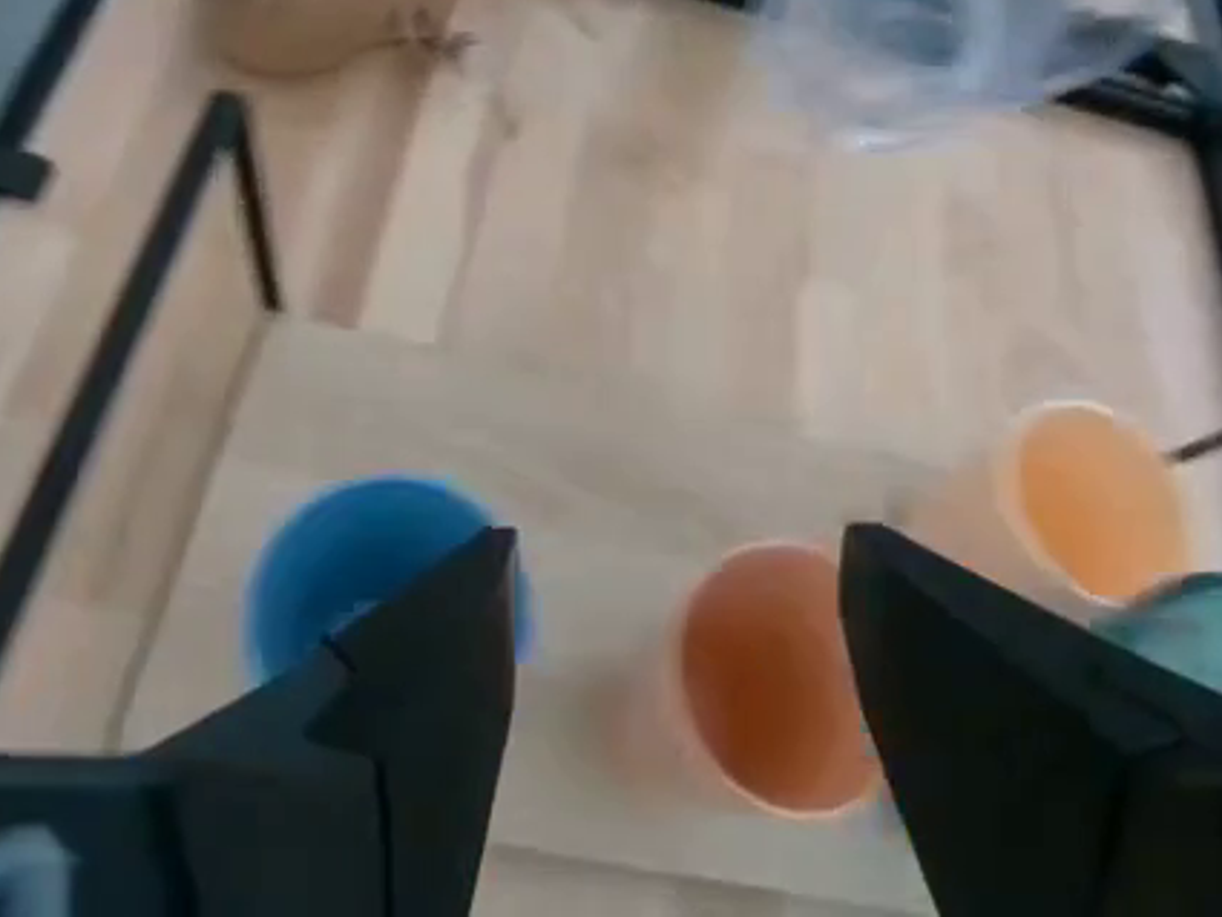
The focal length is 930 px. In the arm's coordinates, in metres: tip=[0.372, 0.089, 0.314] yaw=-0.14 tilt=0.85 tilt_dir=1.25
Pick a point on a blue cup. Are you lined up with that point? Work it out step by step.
Blue cup: at (363, 573)
Going straight down, the gripper lands at: (460, 790)
Error right in the picture ≈ -0.045 m
Error up in the picture ≈ 0.065 m
Picture right, in the arm's axes = (cos(yaw), sin(yaw)) = (cos(-0.14), sin(-0.14)) = (0.990, -0.140)
Picture up, in the arm's axes = (-sin(yaw), cos(yaw)) = (0.140, 0.990)
Move = error right × picture right + error up × picture up = -0.045 × (0.990, -0.140) + 0.065 × (0.140, 0.990) = (-0.035, 0.071) m
Target = tip + move = (0.372, 0.089) + (-0.035, 0.071) = (0.337, 0.160) m
Length of the move = √((-0.035)² + 0.071²) = 0.079 m
Lined up (within 0.02 m)? 0.079 ≥ 0.02, so no
